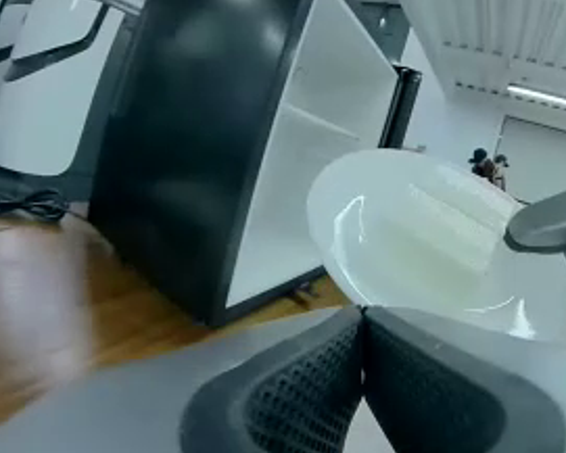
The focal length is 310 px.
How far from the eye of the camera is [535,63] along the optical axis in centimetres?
357.6

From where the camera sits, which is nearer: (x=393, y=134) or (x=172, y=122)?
(x=172, y=122)

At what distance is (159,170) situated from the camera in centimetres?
52.8

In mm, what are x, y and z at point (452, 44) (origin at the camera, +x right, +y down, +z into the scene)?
(2818, -3078, 4267)

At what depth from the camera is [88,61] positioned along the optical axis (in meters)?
1.374

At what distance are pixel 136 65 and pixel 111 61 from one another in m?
1.203

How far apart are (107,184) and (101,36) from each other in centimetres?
124.9

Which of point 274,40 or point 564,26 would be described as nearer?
point 274,40

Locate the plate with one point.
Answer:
(412,236)

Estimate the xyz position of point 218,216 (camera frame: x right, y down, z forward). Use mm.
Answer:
(-92, -14, 465)

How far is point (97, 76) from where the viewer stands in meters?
1.440

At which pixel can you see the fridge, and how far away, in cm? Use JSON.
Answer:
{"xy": [224, 126], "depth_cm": 44.3}

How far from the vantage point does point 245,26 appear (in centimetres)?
40.4

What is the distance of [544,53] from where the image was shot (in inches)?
126.51

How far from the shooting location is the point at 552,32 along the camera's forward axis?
2.626 m

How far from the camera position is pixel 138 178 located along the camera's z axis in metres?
0.562

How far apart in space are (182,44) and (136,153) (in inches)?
8.18

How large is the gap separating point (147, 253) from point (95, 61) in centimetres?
137.4

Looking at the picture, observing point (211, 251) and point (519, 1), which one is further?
point (519, 1)
